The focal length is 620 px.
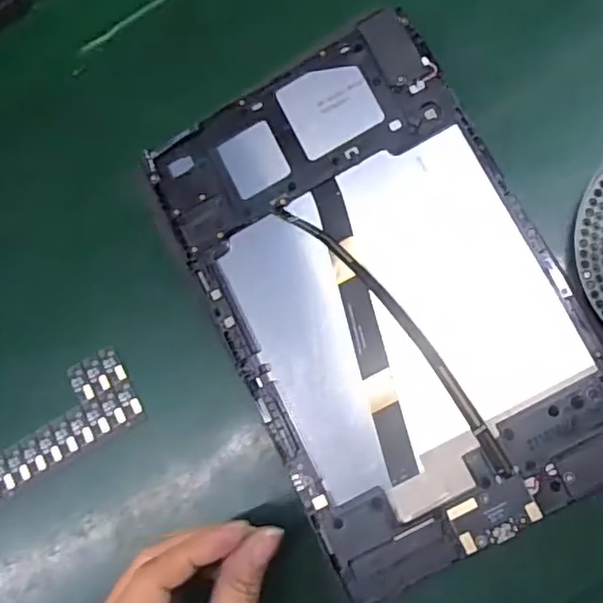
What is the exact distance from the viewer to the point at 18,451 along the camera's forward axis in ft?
1.174

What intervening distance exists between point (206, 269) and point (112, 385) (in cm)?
8.7

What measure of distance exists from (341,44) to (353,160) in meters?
0.059

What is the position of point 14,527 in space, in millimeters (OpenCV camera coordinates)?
(-148, 121, 355)

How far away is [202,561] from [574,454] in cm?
16.2

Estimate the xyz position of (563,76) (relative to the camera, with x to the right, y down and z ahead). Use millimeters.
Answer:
(130, -111, 292)

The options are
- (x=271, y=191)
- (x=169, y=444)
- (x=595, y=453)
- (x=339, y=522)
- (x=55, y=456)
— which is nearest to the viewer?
(x=595, y=453)

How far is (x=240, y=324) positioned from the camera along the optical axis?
11.99 inches

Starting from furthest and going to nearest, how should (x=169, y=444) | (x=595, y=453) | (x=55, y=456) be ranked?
(x=169, y=444) > (x=55, y=456) > (x=595, y=453)

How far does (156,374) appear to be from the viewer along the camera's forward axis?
0.397 metres

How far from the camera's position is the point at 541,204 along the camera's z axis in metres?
0.284

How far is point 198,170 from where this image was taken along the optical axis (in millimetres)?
320

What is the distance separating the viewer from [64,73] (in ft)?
1.270

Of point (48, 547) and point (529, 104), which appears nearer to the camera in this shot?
point (529, 104)

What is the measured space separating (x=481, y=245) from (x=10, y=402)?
0.264m

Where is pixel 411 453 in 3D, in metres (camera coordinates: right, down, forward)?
(0.050, 0.069, 0.272)

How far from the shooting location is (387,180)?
0.959ft

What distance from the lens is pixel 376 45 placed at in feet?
0.984

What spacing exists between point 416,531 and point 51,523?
0.677 feet

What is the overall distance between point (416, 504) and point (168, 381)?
0.191 meters

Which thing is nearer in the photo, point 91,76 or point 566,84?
point 566,84

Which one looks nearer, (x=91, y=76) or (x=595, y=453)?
(x=595, y=453)

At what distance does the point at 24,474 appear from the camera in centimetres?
35.5
